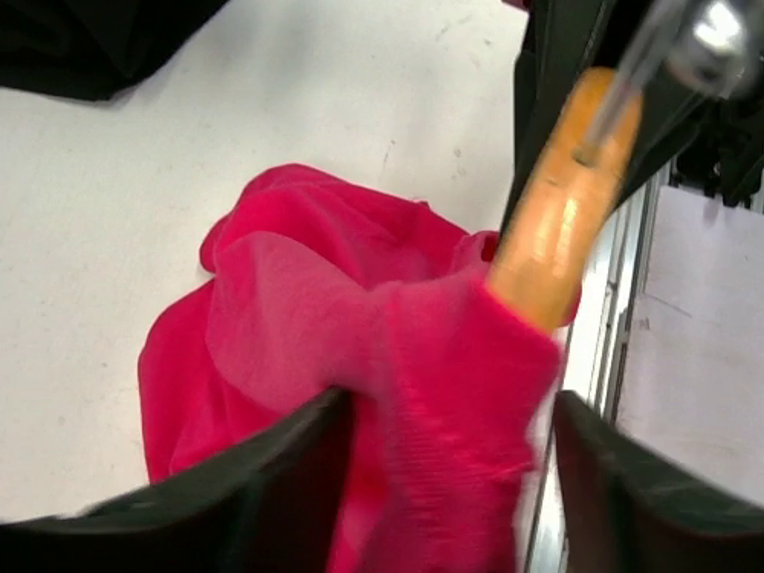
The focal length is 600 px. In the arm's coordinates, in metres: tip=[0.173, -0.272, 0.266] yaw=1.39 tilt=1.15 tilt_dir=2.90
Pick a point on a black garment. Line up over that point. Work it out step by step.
Black garment: pixel (84, 29)
Spot straight below the gripper: (451, 401)
Gap right in the image: about -0.224 m
Gap up in the image: about 0.265 m
Image right, in the arm's axes = (cos(yaw), sin(yaw)) = (cos(1.39), sin(1.39)) = (0.180, 0.984)
Image up, in the arm's axes = (-sin(yaw), cos(yaw)) = (-0.984, 0.180)
Move = gap right * image right + gap up * image up = -0.224 * (0.180, 0.984) + 0.265 * (-0.984, 0.180) = (-0.301, -0.173) m
Goal = tip + move = (0.173, -0.272) + (-0.301, -0.173) = (-0.128, -0.445) m
Length of the move = sqrt((-0.301)^2 + (-0.173)^2) = 0.347 m
Lined up before moving (within 0.02 m)? 0.347 >= 0.02, so no
